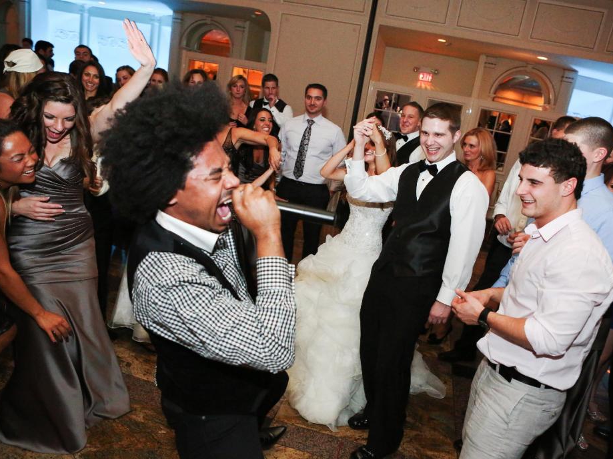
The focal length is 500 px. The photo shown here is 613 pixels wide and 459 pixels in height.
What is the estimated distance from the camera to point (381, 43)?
28.5 feet

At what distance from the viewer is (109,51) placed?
11.5m

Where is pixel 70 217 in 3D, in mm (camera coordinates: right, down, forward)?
(-1055, -54, 2226)

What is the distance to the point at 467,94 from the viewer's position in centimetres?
999

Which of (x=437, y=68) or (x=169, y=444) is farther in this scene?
(x=437, y=68)

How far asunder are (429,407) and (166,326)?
2.18m

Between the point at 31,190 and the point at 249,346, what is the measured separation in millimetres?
1498

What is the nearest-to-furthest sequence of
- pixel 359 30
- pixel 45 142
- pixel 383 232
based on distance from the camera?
pixel 45 142, pixel 383 232, pixel 359 30

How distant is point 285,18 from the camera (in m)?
7.75

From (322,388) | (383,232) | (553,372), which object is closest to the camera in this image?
(553,372)

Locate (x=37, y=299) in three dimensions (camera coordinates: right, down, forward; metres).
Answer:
(-1.16, 0.30, 2.15)

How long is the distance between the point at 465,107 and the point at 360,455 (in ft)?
25.0

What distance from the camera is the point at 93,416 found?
2.36 metres

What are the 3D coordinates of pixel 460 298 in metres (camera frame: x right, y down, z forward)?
(0.56, 0.25, 1.80)

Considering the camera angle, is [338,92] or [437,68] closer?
[338,92]

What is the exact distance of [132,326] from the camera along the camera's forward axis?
126 inches

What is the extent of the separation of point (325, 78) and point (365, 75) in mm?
663

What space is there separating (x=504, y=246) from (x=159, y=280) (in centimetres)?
267

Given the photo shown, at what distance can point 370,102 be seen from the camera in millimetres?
8349

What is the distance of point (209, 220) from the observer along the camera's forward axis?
1270mm

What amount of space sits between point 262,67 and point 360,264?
678 cm

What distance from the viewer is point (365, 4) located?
7538mm
